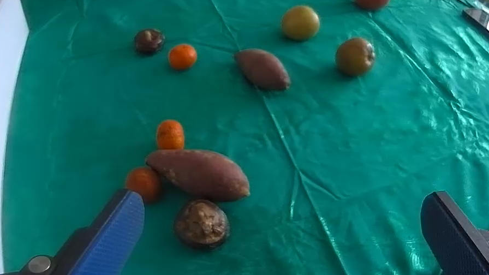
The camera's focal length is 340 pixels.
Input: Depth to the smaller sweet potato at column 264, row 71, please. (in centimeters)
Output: 37.0 centimeters.
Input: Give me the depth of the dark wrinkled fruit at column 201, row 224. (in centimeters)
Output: 23.1 centimeters.
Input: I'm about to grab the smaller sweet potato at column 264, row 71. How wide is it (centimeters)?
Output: 4.1 centimeters.
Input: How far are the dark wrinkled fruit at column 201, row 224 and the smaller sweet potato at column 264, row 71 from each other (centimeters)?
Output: 18.9 centimeters.
